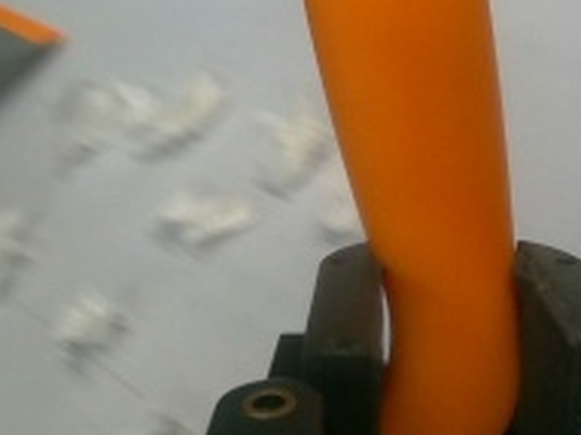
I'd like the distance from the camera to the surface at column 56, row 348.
About 316 mm.
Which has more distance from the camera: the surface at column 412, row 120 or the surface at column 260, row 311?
That would be the surface at column 260, row 311.
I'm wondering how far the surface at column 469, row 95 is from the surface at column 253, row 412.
Around 50 mm.
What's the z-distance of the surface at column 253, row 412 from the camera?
The camera is 70 mm from the surface at column 253, row 412.
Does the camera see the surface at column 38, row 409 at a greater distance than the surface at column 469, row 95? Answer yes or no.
Yes
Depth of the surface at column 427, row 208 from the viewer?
91 mm.
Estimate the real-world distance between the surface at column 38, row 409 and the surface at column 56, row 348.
Roughly 28 mm.
